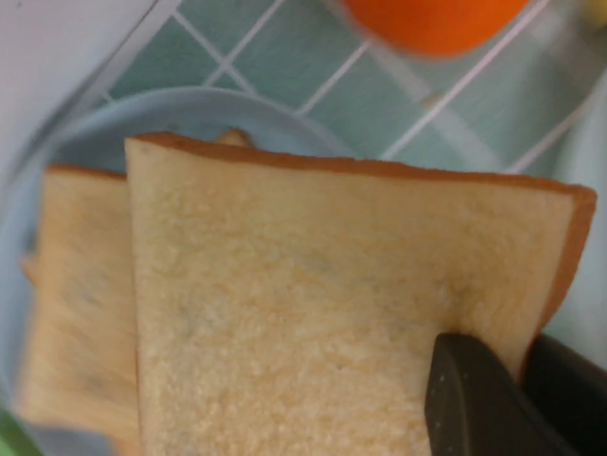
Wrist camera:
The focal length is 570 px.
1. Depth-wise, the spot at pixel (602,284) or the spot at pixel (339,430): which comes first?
the spot at pixel (339,430)
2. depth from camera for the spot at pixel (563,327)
9.2 in
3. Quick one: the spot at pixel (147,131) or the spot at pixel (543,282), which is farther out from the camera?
the spot at pixel (147,131)
